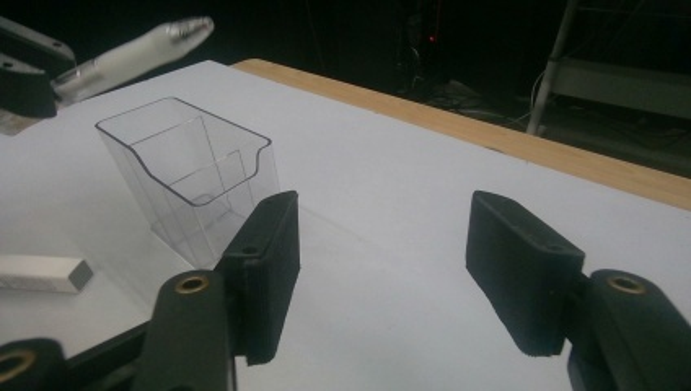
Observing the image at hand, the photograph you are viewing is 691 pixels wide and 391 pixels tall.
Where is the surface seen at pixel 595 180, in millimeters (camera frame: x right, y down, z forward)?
(270, -16, 379)

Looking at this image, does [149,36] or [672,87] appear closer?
[149,36]

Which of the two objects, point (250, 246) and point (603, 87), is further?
point (603, 87)

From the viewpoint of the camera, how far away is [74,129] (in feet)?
1.539

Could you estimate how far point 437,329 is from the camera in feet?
0.751

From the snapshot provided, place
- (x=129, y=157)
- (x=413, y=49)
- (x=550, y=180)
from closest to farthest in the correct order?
(x=129, y=157) < (x=550, y=180) < (x=413, y=49)

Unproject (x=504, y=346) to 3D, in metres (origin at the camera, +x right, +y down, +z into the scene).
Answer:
(0.099, 0.094, 0.219)

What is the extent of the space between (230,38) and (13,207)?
0.922 meters

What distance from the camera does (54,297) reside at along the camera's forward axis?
25.7 cm

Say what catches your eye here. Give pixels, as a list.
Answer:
- holder (191, 175)

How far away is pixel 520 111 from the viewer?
184.5 cm

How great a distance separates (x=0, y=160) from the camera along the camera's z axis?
0.411m

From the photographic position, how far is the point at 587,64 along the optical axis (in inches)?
57.33

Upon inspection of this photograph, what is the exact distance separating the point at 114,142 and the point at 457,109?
202.7 centimetres

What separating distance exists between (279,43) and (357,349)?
132.2 cm

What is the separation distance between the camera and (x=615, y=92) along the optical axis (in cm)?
141.8

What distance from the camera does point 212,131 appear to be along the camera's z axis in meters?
0.270

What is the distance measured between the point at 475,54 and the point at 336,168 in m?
1.838
